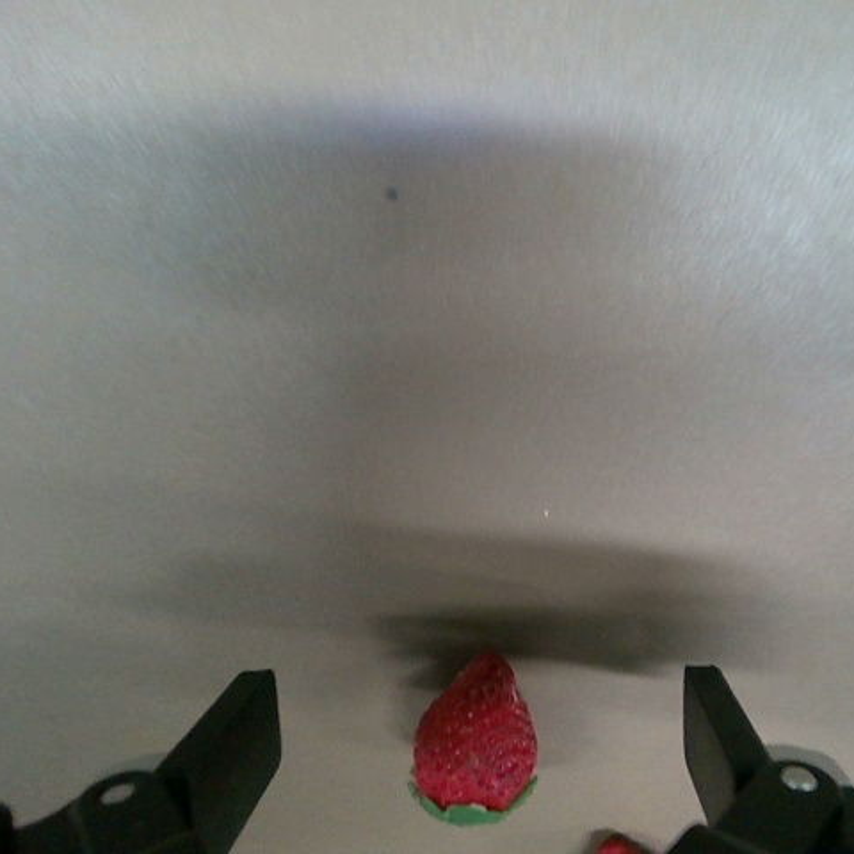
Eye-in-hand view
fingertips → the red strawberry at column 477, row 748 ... 1.5 centimetres
